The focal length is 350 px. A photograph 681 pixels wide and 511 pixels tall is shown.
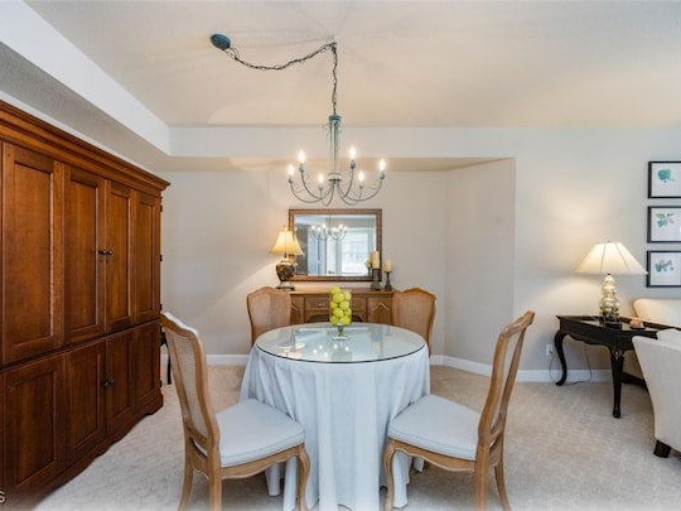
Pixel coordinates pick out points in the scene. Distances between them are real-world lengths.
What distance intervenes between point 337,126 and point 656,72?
2364 millimetres

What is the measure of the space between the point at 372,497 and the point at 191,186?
3659mm

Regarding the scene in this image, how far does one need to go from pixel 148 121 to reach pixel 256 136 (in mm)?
999

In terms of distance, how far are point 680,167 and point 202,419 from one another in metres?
4.88

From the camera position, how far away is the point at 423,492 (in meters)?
1.93

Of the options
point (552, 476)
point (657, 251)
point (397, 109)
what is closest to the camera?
point (552, 476)

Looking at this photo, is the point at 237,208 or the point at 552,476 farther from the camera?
the point at 237,208

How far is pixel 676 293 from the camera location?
374 centimetres

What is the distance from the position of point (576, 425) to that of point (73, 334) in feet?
11.7

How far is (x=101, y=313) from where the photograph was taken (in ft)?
7.20

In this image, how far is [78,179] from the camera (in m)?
1.99

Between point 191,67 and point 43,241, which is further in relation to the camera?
point 191,67

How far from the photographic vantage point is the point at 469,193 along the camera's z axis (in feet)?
13.2

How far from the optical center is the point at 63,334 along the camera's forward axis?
188 centimetres

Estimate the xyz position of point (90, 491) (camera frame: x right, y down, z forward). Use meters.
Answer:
(-1.39, 1.31, 1.87)

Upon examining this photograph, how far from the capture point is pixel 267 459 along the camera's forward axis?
160 cm

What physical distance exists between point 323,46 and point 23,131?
1660 mm

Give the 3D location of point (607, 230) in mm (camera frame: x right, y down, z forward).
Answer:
(2740, -261, 3698)

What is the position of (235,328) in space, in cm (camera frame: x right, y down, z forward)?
(-127, 88, 412)

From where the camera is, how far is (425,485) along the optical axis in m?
1.99

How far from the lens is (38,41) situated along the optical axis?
1.80 m

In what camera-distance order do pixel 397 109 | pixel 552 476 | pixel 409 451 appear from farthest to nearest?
pixel 397 109
pixel 552 476
pixel 409 451
